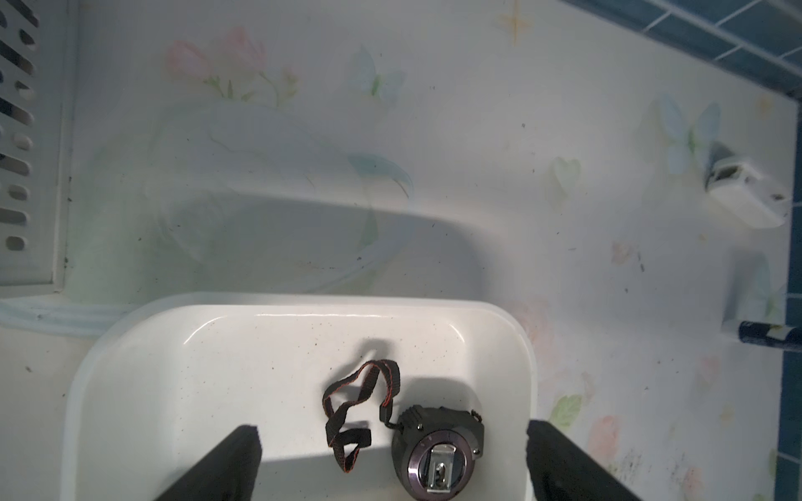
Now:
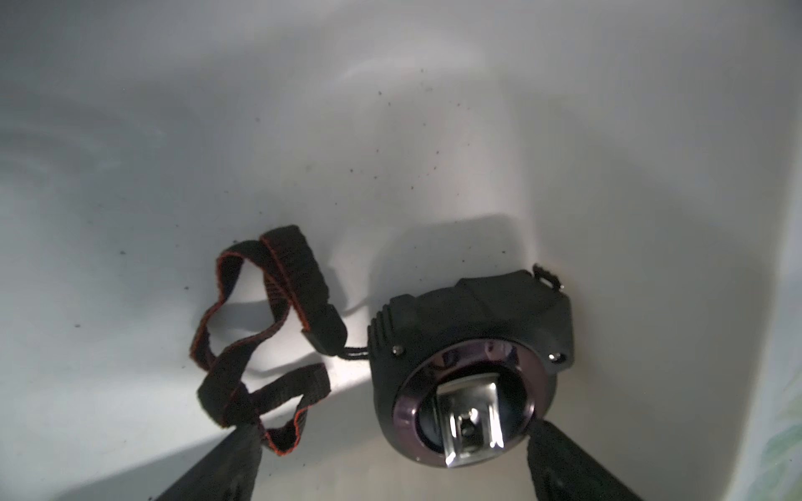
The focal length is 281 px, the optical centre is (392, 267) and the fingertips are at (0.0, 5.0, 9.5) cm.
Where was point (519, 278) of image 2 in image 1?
[465, 413]
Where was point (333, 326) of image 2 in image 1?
[390, 408]
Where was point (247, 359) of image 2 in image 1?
[345, 414]
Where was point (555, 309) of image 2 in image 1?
[479, 428]
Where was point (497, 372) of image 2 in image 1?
[454, 449]
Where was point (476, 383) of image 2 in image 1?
[446, 451]
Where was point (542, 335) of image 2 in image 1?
[473, 438]
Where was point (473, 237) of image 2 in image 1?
[450, 388]
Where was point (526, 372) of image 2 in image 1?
[465, 454]
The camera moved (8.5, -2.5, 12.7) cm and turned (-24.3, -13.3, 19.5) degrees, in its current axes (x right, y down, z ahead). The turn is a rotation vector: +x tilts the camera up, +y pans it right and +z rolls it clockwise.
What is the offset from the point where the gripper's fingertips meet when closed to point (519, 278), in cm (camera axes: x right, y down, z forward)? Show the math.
Same point in image 1: (465, 413)
Lens distortion: small, but non-square pixels can throw off triangulation
Depth by eye ≈ 10.2 cm
Right of the camera = (x - centre x) · depth / focal length = (519 - 392) · 10.2 / 281 = 4.6 cm
Down from the camera = (y - centre y) · depth / focal length = (278 - 267) · 10.2 / 281 = 0.4 cm
Offset = (right, down, depth) - fingertips = (4.6, 0.4, 10.2) - (0.0, 5.0, 9.5) = (4.6, -4.6, 0.7) cm
Would closing now pinch that exact spot? no
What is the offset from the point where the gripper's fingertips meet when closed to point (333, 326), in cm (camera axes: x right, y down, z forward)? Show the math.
Same point in image 1: (390, 408)
Lens distortion: small
Corrected for the turn = (390, 408) rotated by (24.3, 13.3, -19.5) degrees = (478, 265)
Disparity in x = 478 - 333 = 145 px
Pixels from centre = 478 - 392 = 86 px
Depth = (focal length · move right - pixels from centre · move ahead) / disparity = (281 · 8.5 - 86 · 12.7) / 145 = (2388.5 - 1092.2) / 145 = 1296.3 / 145 = 8.9 cm
Right of the camera ≈ -1.9 cm
Down from the camera ≈ 1.7 cm
Offset = (right, down, depth) - fingertips = (-1.9, 1.7, 8.9) - (0.0, 5.0, 9.5) = (-1.9, -3.3, -0.6) cm
Would closing now pinch that exact spot? no
